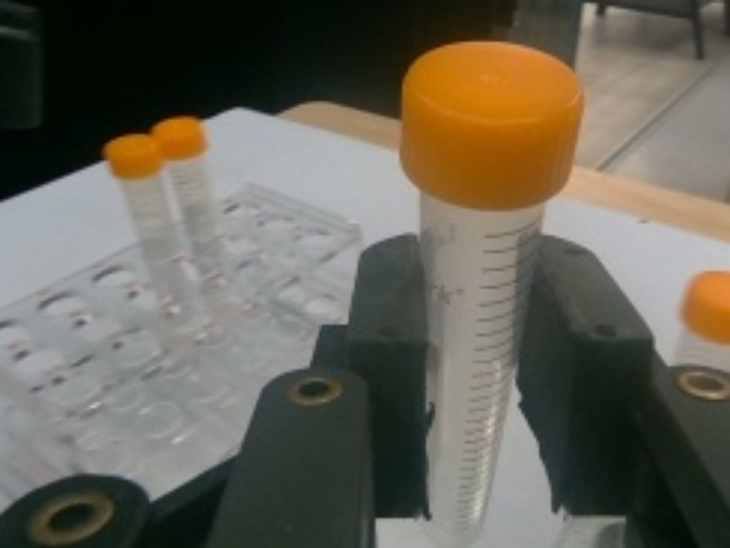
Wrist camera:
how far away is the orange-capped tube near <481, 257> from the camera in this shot 75 millimeters.
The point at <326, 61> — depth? 1308 millimeters.
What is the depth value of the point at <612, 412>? 75 millimeters.
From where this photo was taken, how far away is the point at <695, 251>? 407 millimeters.
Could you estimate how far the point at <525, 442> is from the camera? 287 millimeters.
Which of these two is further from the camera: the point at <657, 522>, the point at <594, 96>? The point at <594, 96>.
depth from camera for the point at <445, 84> 64 millimeters.
